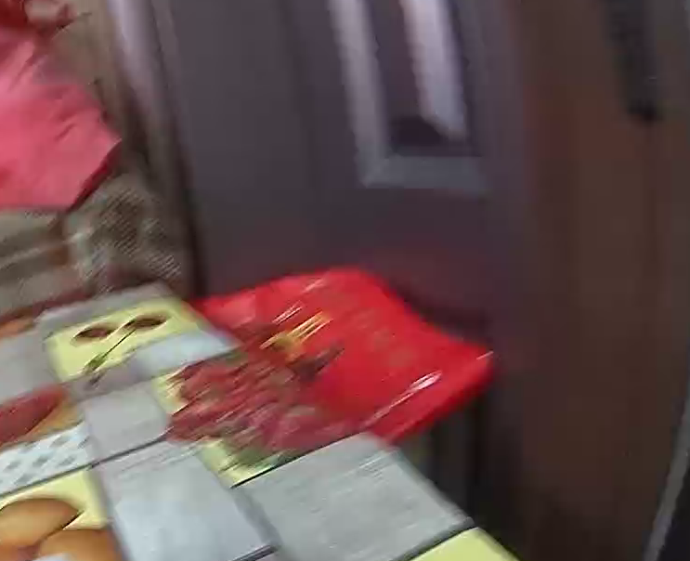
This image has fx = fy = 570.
(1) If you measured straight from the tabletop seen at <345, 513> to pixel <193, 215> with a ruler, what would you get?
a) 290 mm
b) 1091 mm
c) 563 mm
Solution: c
(2) What is the distance between pixel <387, 410> and pixel <626, 353>, measured point to point?
a) 289 mm
b) 139 mm
Solution: a
(3) What's the extra depth of pixel <351, 98> beyond the tabletop seen at <345, 513>?
a) 775 mm
b) 1311 mm
c) 458 mm
Solution: c
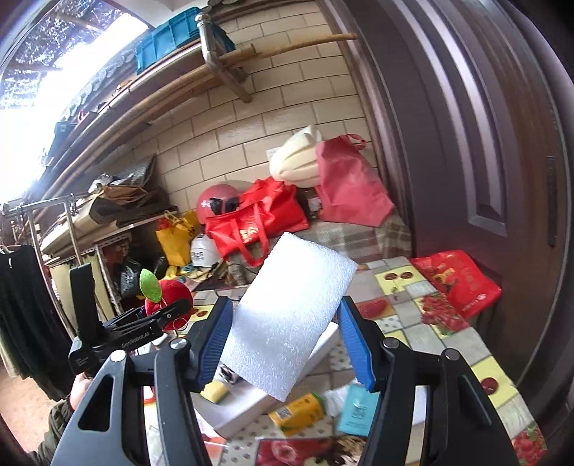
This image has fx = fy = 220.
(4) If you measured straight from the yellow sponge seen at <215, 391> to the white foam sheet seen at <290, 315> with a ruler, what would you get?
a) 146 mm
b) 309 mm
Solution: b
(5) What is the distance between the teal packet seen at <357, 409> and the worktop seen at <423, 308>, measured point to point?
a) 826 mm
b) 490 mm
c) 291 mm
Solution: c
